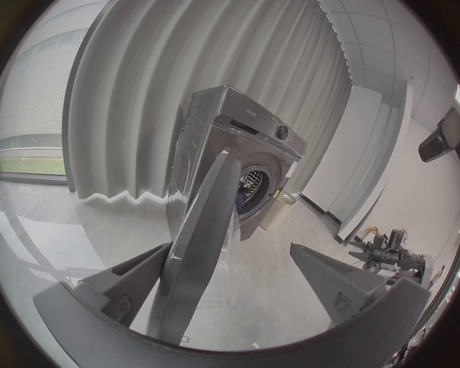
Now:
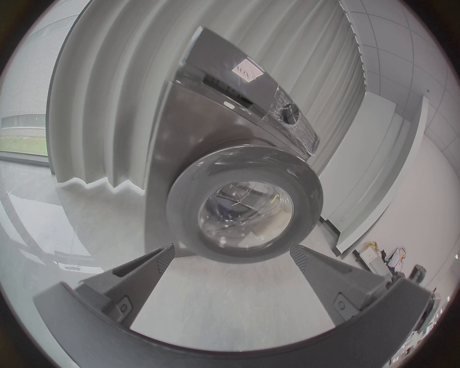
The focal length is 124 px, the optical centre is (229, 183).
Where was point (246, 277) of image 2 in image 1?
[260, 263]
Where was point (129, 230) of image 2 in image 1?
[157, 233]
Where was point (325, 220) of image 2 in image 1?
[325, 211]
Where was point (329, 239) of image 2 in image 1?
[331, 229]
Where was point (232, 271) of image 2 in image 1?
[248, 259]
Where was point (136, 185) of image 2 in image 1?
[155, 195]
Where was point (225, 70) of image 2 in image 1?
[242, 114]
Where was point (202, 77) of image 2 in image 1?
[229, 121]
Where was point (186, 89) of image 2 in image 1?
[220, 128]
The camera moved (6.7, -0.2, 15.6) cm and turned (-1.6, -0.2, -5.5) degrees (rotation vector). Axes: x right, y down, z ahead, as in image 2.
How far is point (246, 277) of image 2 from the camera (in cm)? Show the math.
Match in image 1: (260, 263)
Lens distortion: too large to triangulate
Estimated depth ≈ 65.2 cm
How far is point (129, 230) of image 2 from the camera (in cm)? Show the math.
Match in image 1: (157, 233)
Lens distortion: too large to triangulate
Estimated depth ≈ 54.5 cm
